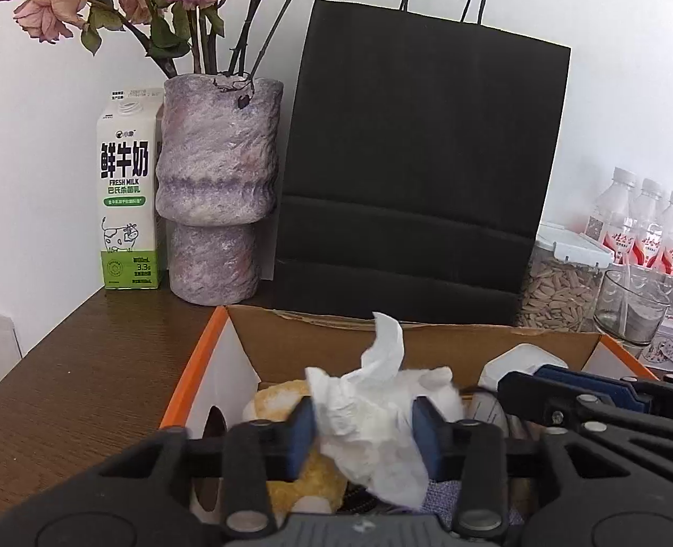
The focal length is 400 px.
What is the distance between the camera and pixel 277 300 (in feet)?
1.339

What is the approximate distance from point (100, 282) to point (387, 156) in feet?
1.524

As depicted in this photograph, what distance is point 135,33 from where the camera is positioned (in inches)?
11.92

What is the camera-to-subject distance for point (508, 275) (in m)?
0.379

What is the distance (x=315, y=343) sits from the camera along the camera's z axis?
0.289 metres

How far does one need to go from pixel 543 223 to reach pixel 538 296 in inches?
4.86

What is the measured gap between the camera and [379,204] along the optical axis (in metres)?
0.373

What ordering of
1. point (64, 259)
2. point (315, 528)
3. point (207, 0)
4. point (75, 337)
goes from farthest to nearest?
1. point (64, 259)
2. point (75, 337)
3. point (207, 0)
4. point (315, 528)

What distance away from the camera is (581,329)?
397 millimetres

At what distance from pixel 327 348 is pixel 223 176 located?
0.190 meters

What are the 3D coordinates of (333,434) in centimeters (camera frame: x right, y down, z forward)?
(-0.2, 6.0, 14.0)

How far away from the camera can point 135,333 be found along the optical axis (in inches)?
13.88

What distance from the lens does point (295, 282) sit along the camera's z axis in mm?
401

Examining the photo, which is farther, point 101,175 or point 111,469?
point 101,175

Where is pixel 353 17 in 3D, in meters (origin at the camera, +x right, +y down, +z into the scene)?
(0.011, -0.244, 0.321)

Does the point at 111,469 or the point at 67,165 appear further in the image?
the point at 67,165

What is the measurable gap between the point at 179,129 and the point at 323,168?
0.146m

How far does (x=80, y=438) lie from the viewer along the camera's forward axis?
22.0 centimetres

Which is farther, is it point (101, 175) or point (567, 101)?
point (567, 101)

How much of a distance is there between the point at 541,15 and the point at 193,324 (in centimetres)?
55.2

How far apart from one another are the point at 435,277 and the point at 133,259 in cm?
33.9

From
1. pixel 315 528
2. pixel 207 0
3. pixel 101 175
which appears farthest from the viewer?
pixel 101 175

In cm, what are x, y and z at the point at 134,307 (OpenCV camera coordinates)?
(-22.4, 3.4, 39.7)
